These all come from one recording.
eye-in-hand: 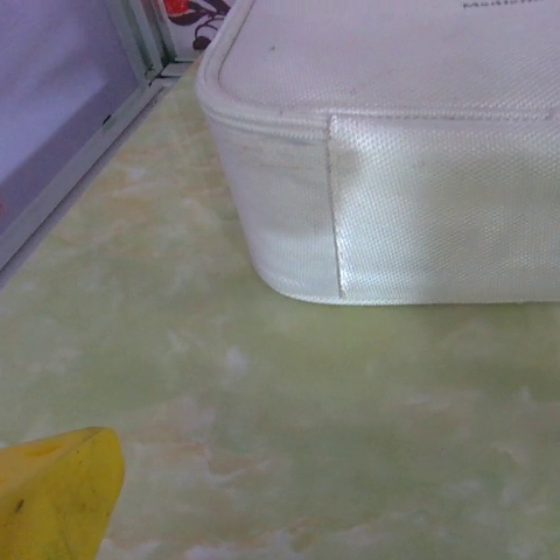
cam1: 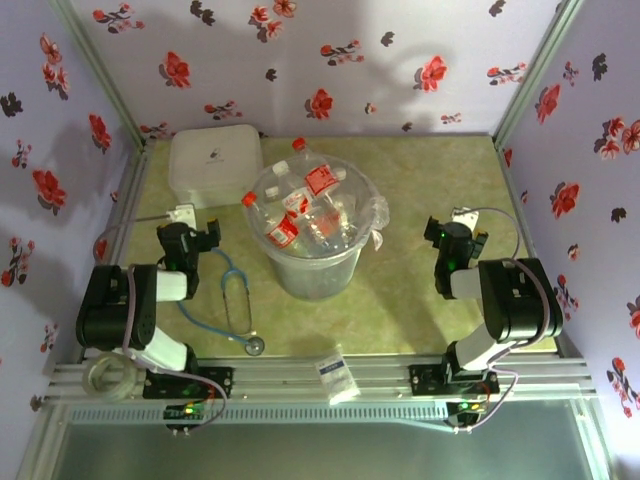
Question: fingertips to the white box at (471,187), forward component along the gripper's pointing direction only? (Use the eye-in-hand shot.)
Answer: ~8.1 cm

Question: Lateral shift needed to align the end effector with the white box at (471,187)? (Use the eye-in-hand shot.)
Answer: Right: 4.1 cm

